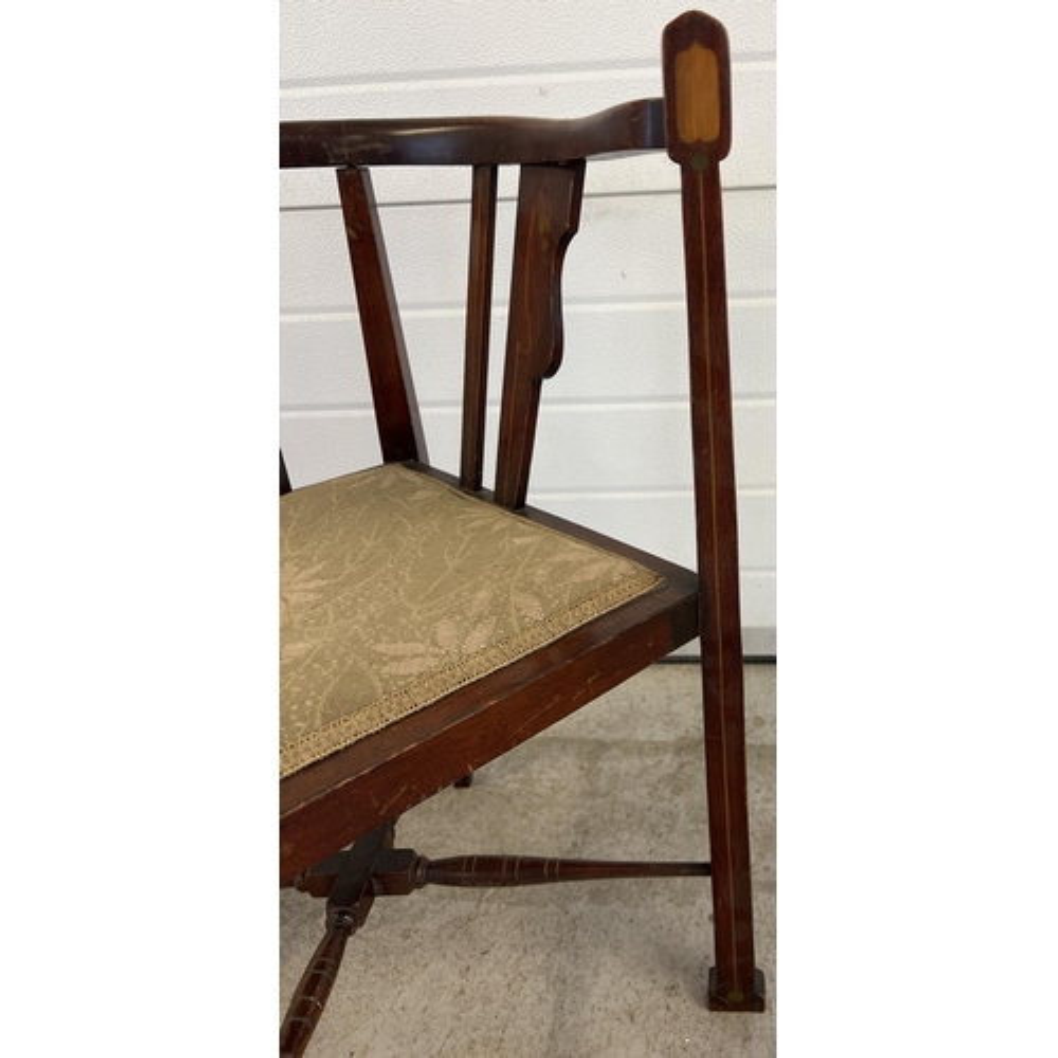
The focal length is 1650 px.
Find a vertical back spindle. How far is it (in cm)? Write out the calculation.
Pixel: (534, 314)
Edges: (508, 504), (555, 166)
Size in the image = √((555 − 508)² + (504 − 166)²) = 341 px
Actual size ≈ 26.3 cm
Distance = focal length × actual size / size in the image = 1650 × 26.3 / 341 = 127.3 cm
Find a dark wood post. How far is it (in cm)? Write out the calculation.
Pixel: (714, 485)
Edges: (697, 20), (739, 1001)
Size in the image = √((739 − 697)² + (1001 − 20)²) = 982 px
Actual size ≈ 70.8 cm
Distance = focal length × actual size / size in the image = 1650 × 70.8 / 982 = 119.0 cm
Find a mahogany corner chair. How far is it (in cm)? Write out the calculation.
Pixel: (491, 570)
Edges: (297, 1052), (678, 20)
Size in the image = √((678 − 297)² + (1052 − 20)²) = 1100 px
Actual size ≈ 80.9 cm
Distance = focal length × actual size / size in the image = 1650 × 80.9 / 1100 = 121.3 cm
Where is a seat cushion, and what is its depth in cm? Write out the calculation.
Pixel: (415, 599)
Edges: (284, 642), (648, 570)
Size in the image = √((648 − 284)² + (642 − 570)²) = 371 px
Actual size ≈ 27.1 cm
Distance = focal length × actual size / size in the image = 1650 × 27.1 / 371 = 120.5 cm
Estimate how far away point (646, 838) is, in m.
1.616
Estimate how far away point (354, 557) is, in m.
1.264
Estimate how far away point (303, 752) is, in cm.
105.7
